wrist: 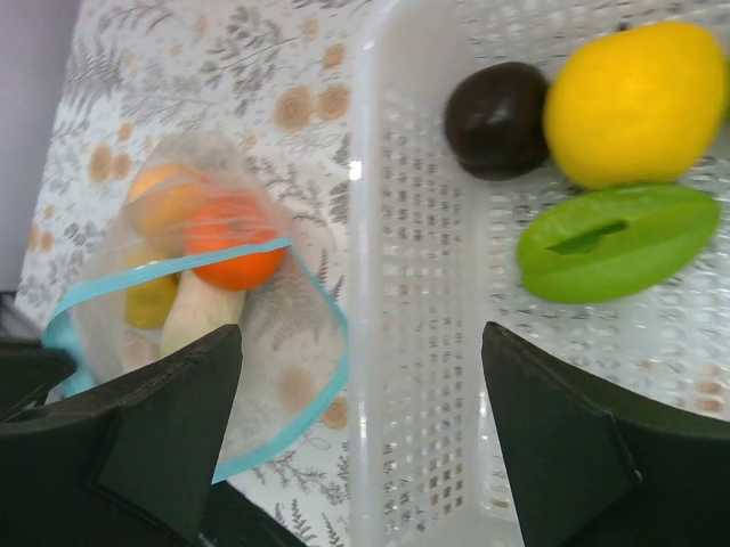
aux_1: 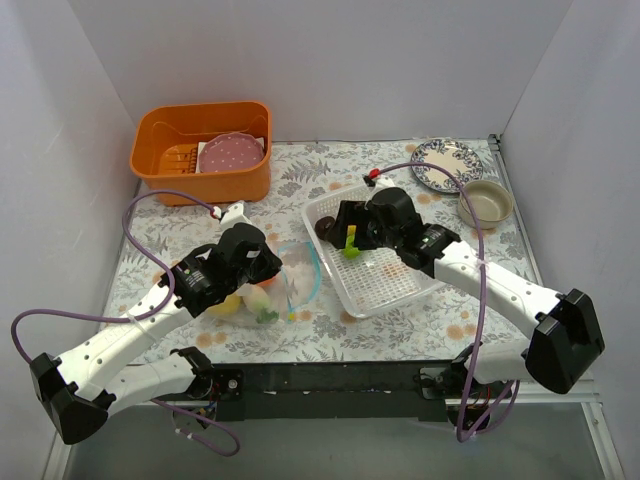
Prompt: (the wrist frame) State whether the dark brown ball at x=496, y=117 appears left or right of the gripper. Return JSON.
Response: {"value": "right"}

